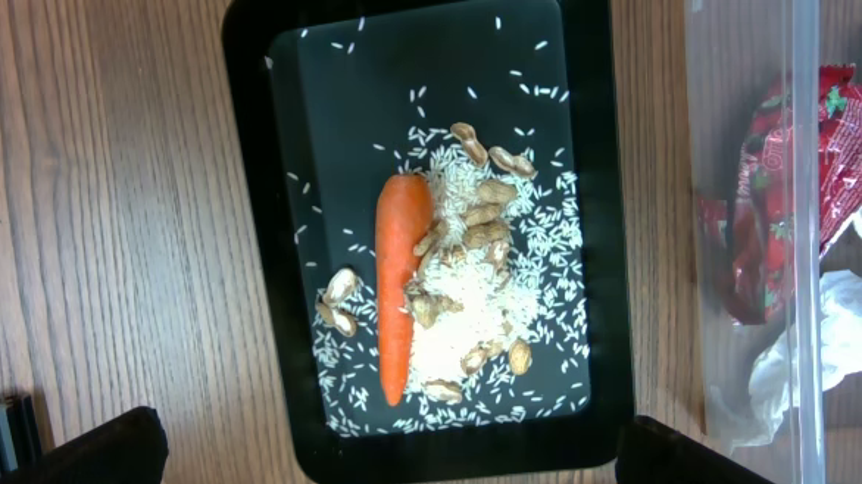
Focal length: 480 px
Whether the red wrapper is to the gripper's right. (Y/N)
Y
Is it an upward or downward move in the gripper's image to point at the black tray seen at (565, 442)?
down
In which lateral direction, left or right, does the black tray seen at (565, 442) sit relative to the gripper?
right
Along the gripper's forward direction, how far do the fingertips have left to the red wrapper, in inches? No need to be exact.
6
